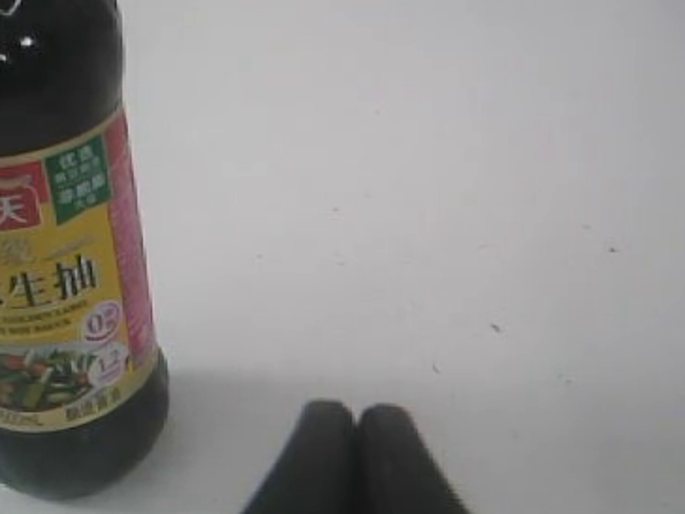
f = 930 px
Prompt: Is it pixel (469, 194) or pixel (134, 486) that's closer to the camera?
Response: pixel (134, 486)

Prompt: How far back from the lens is pixel (12, 125), in centimeters? Just the number.
Response: 21.7

Prompt: What's the distance to pixel (142, 78) from the camera position, in centimeters? Just the number.
Response: 54.4

Prompt: Give the depth of pixel (554, 72) relative to the camera. Measure in centimeters. Just the number.
Response: 55.0

Prompt: Range to pixel (539, 447), in centimeters? Just the number.
Response: 32.7

Prompt: If I'm looking through this camera, how far away is pixel (567, 147), in centimeters? Just the number.
Response: 48.2

Prompt: Distance from pixel (134, 486) to pixel (567, 147), in centimeters? Just the number.
Response: 28.4

